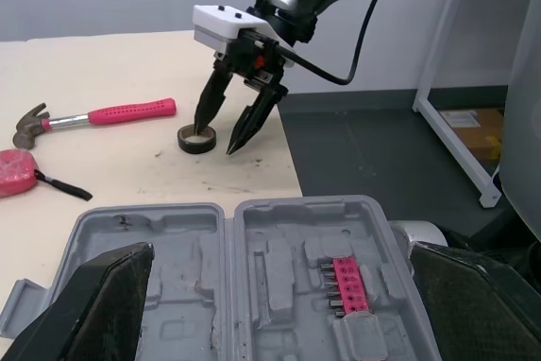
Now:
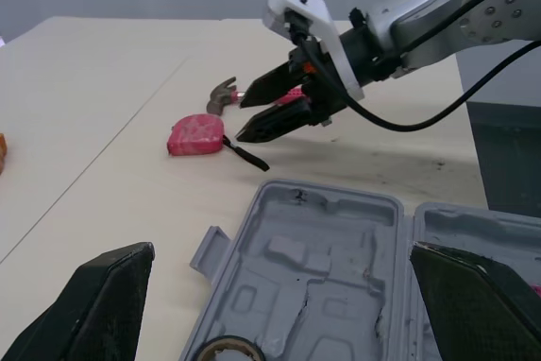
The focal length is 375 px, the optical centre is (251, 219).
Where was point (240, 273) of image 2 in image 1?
hidden
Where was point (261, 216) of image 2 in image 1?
[84, 252]
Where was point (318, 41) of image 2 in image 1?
moved
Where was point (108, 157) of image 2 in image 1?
out of view
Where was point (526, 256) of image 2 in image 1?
[334, 232]
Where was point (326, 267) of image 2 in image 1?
[156, 291]
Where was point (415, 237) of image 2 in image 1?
[236, 238]
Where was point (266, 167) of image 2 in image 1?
[89, 196]
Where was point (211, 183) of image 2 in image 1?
[25, 227]
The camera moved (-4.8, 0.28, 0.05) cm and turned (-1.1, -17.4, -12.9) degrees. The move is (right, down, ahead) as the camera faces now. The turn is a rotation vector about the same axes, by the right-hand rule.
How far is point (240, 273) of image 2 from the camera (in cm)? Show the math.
Match in image 1: hidden, so can't triangulate
Depth by eye ≈ 27.4 cm
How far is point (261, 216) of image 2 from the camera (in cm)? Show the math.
Match in image 1: (84, 252)
Lens distortion: small
Corrected for the turn = (84, 252) rotated by (1.1, 17.4, 12.9) degrees = (205, 220)
Shift in x = 205 - 261 = -56 px
Pixels from centre = 205 - 251 = -46 px
Depth = (focal length × move right - pixels from centre × move ahead) / shift = (375 × (-4.8) - (-46) × 0.05) / (-56) = (-1800 - (-2.3)) / (-56) = -1797.7 / (-56) = 32.1 cm
